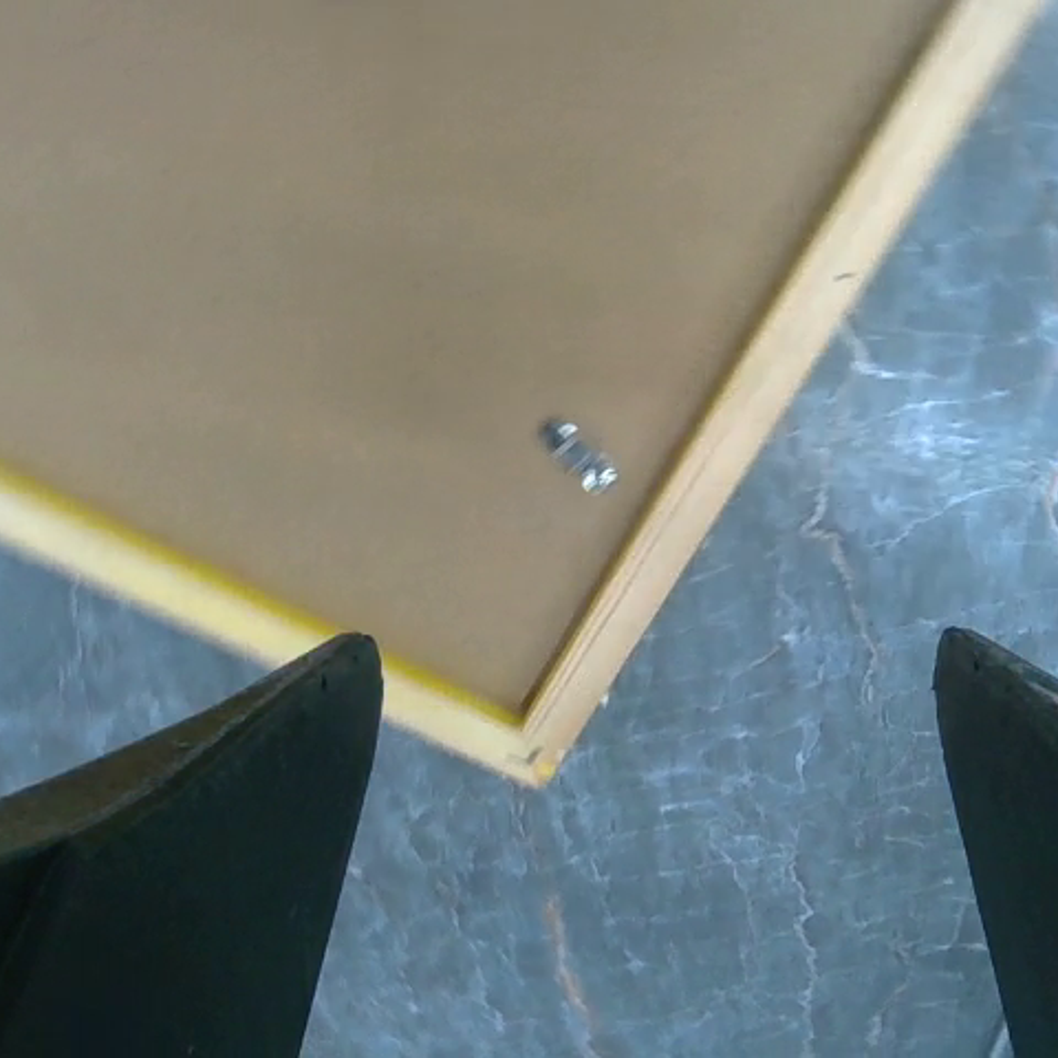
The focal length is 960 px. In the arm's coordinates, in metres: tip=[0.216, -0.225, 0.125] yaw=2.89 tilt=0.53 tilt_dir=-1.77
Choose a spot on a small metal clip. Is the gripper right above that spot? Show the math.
Small metal clip: pixel (585, 461)
Spot straight below the gripper: (671, 461)
Error right in the image: about -0.022 m
Error up in the image: about -0.002 m
Image right, in the arm's axes = (cos(yaw), sin(yaw)) = (cos(2.89), sin(2.89)) = (-0.969, 0.249)
Image up, in the arm's axes = (-sin(yaw), cos(yaw)) = (-0.249, -0.969)
Move = error right * image right + error up * image up = -0.022 * (-0.969, 0.249) + (-0.002) * (-0.249, -0.969) = (0.022, -0.004) m
Target = tip + move = (0.216, -0.225) + (0.022, -0.004) = (0.238, -0.229) m
Length of the move = sqrt(0.022^2 + (-0.004)^2) = 0.022 m
Lined up (within 0.02 m)? 0.022 >= 0.02, so no
